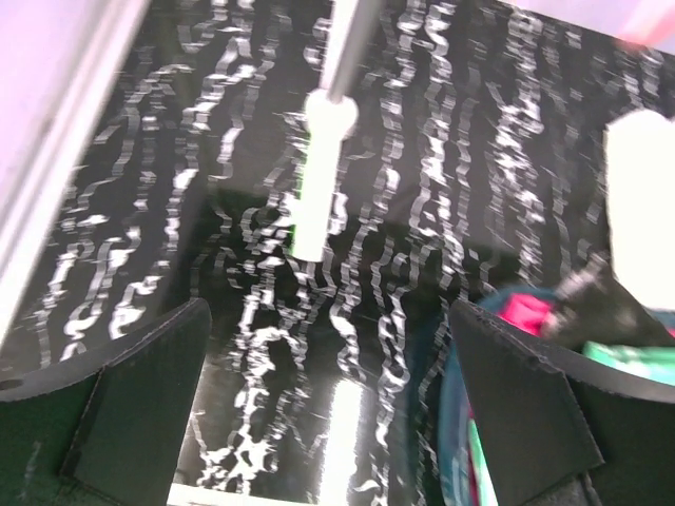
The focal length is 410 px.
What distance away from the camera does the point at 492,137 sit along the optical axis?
54.4cm

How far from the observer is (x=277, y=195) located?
1.543 ft

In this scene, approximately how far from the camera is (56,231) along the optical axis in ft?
1.373

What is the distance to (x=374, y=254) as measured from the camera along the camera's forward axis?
471 mm

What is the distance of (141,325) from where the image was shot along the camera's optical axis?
0.408 m

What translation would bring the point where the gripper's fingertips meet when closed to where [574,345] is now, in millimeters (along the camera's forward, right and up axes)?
(203, 205, -57)

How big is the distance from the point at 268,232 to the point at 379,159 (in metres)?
0.165

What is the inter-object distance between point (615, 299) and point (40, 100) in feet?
2.036

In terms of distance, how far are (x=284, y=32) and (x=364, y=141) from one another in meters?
0.185

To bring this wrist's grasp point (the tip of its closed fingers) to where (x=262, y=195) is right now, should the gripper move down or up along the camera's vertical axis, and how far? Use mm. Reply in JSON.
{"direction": "up", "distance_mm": 89}

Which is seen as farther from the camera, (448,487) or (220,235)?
(220,235)

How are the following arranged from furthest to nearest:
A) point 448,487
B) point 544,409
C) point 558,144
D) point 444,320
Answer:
point 558,144 > point 444,320 > point 448,487 > point 544,409

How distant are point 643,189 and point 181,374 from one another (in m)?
0.643

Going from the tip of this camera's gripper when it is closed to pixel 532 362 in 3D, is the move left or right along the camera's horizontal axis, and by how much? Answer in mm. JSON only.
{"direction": "right", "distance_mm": 44}

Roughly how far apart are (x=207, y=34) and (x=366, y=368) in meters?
0.450

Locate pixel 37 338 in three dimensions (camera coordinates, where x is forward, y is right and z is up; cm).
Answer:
(38.9, -28.9, -7.9)

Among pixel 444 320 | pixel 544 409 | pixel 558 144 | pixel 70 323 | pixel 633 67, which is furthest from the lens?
pixel 633 67

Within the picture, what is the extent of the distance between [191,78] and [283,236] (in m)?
0.227

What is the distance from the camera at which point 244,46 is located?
51.6 cm

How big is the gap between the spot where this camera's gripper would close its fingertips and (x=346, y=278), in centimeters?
30.9

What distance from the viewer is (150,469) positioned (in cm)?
10.0

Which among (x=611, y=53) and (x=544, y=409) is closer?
(x=544, y=409)

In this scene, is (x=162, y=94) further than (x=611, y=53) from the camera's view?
No

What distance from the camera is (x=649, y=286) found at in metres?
0.513

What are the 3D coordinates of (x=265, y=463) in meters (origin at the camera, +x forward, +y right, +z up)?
(0.394, -0.071, -0.199)

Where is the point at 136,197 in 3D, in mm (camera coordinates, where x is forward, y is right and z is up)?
(442, -219, 64)

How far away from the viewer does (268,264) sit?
0.447m
